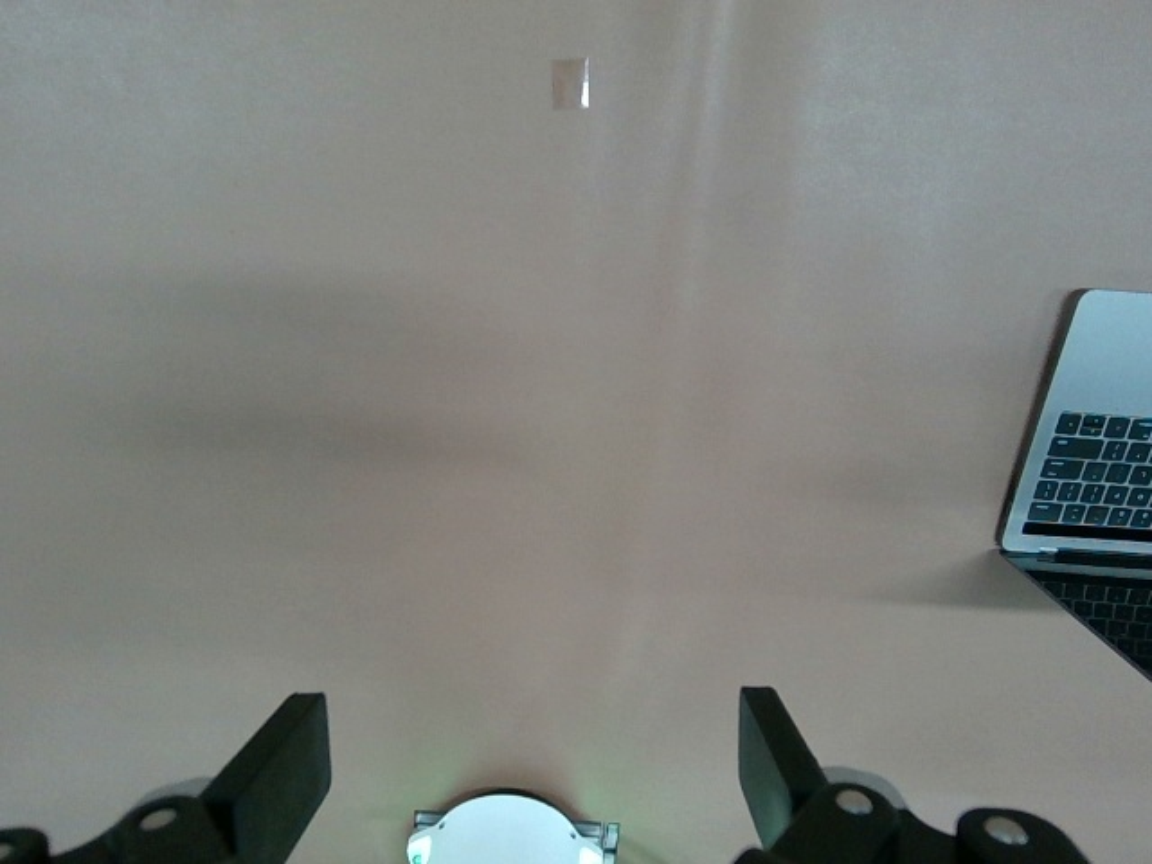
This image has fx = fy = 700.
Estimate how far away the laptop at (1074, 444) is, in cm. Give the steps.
True span ≈ 22.9 cm
Edges: (1074, 294), (1074, 614)
Span in the image = 614 - 294 = 320 px
Distance = focal length × true span / span in the image = 700 × 22.9 / 320 = 50.1 cm
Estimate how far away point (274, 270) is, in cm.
48.6
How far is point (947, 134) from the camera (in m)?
0.460
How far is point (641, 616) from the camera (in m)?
0.585
